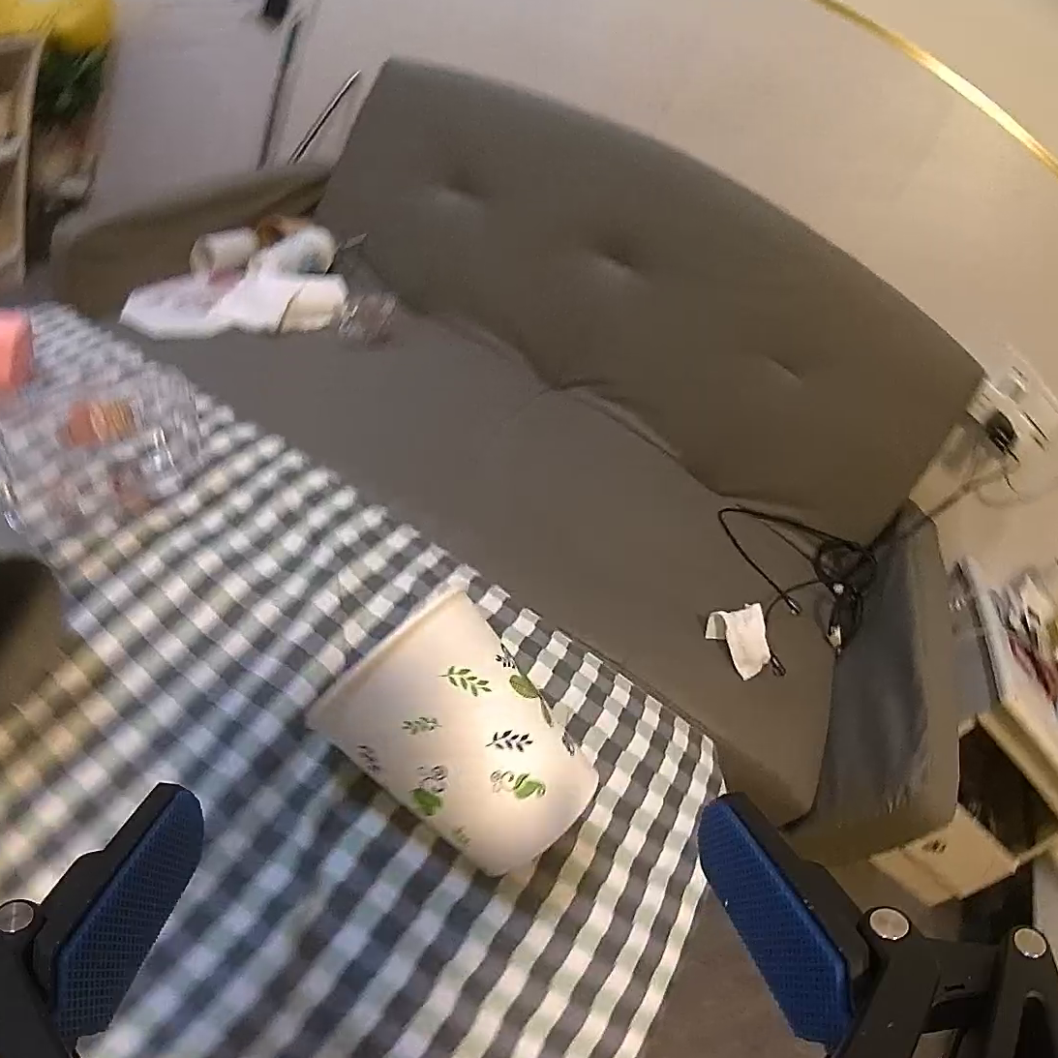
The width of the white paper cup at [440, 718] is 0.057m.
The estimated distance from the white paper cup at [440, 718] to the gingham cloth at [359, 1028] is 0.109m.
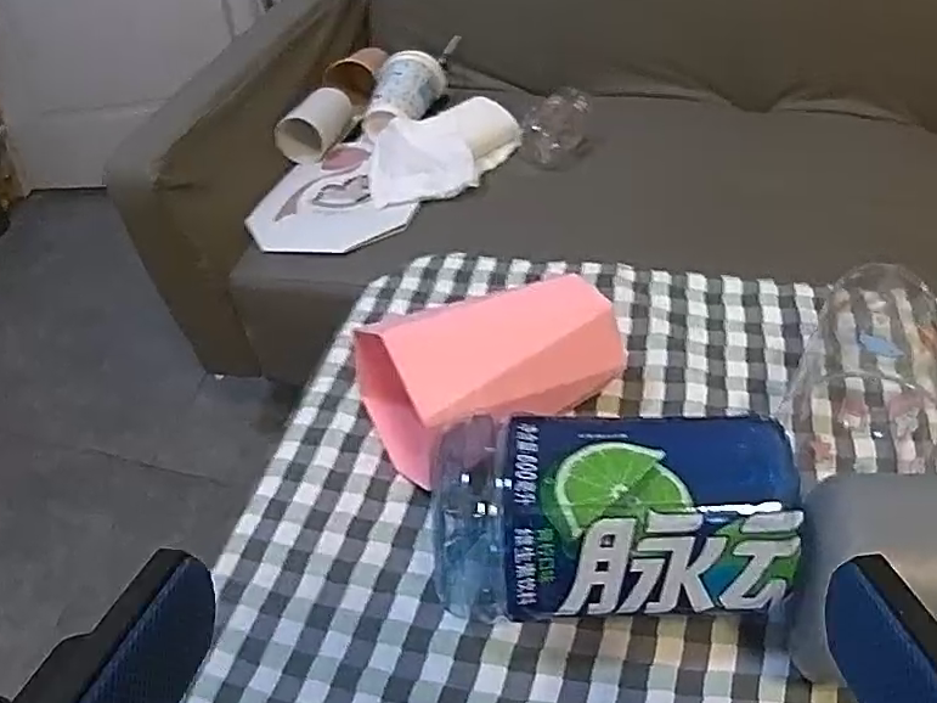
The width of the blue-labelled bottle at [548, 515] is 0.060m.
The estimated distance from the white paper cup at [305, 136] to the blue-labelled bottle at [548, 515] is 0.842m.
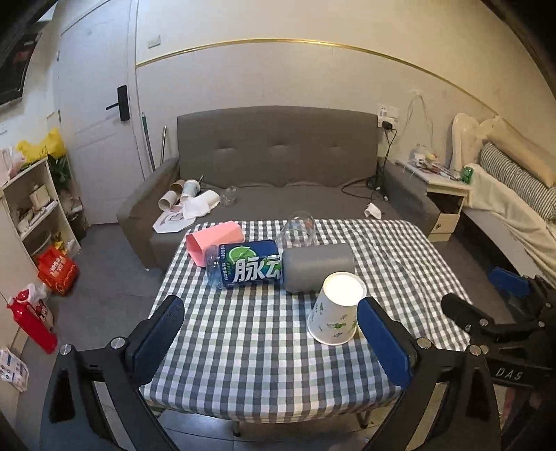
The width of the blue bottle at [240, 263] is 0.062m.
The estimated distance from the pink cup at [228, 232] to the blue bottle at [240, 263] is 0.098m.
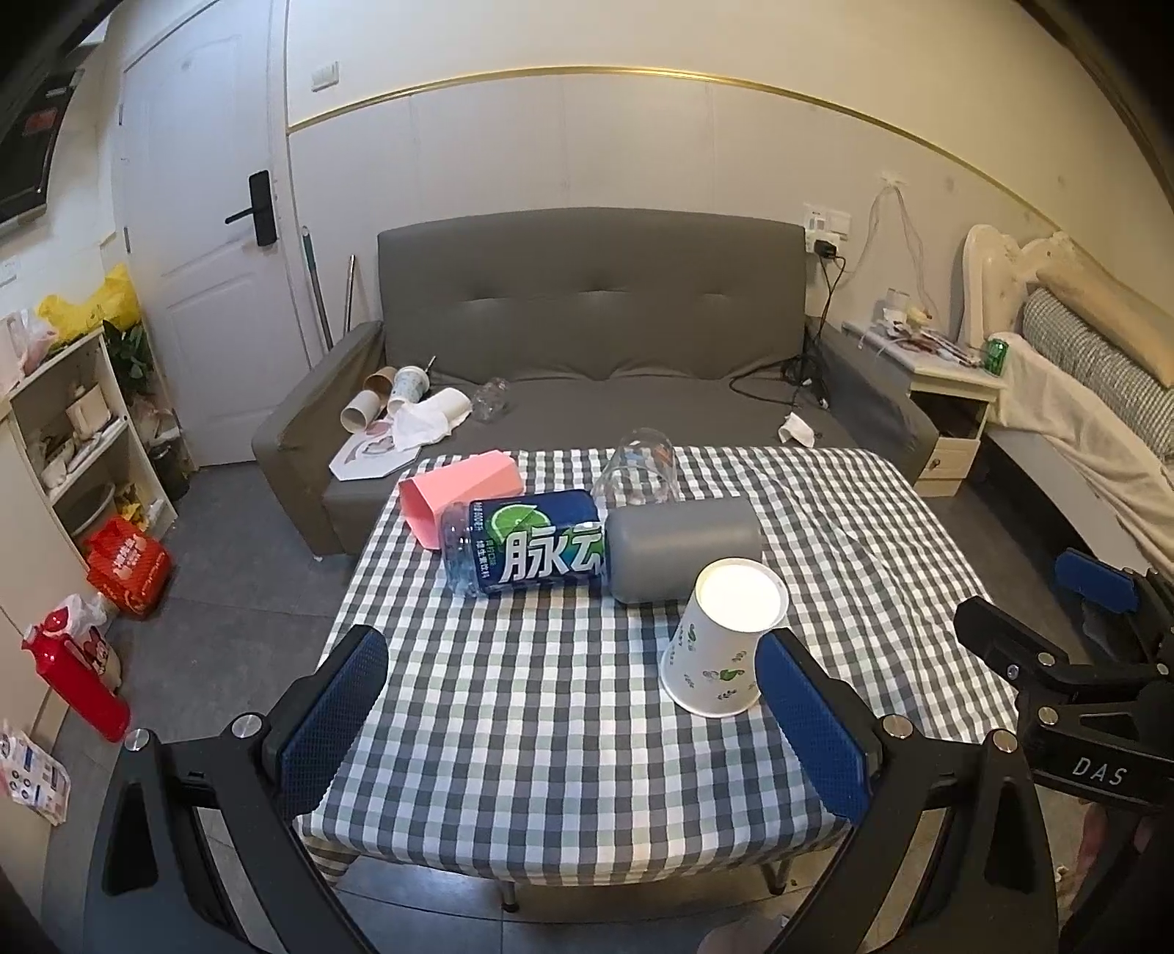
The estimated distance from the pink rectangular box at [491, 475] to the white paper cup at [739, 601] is 0.235m.
